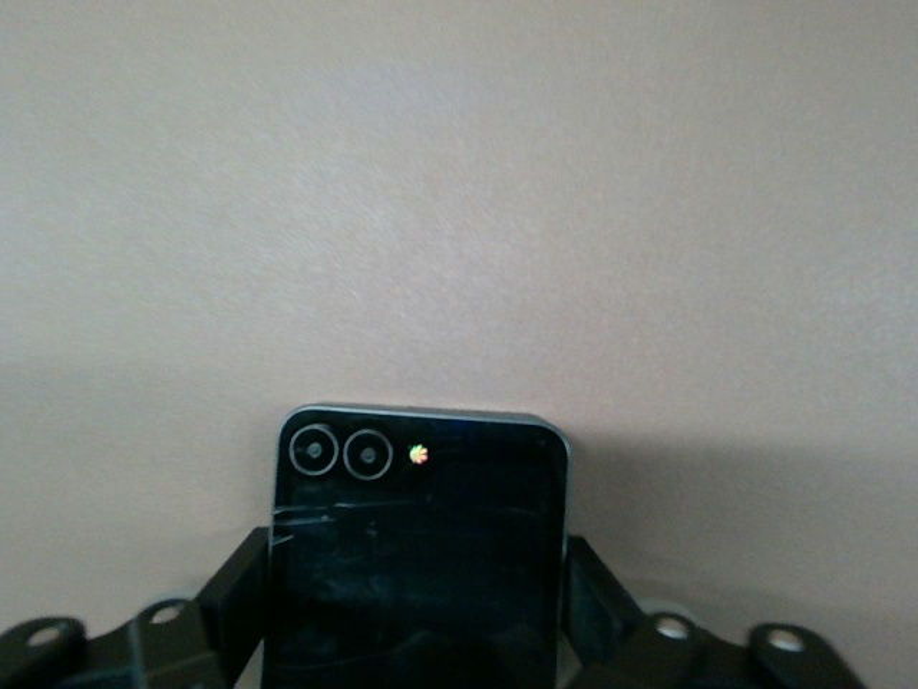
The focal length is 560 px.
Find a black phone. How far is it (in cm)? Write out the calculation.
Location: (419, 520)
Edges: (270, 545), (563, 560)
Size in the image = sqrt((563 - 270)**2 + (560 - 545)**2) = 293 px
True size ~ 7.2 cm
Distance from the camera = focal length * true size / size in the image = 560 * 7.2 / 293 = 13.8 cm
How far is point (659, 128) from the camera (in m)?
0.147
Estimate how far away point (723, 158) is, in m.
0.146
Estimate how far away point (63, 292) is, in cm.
15.6
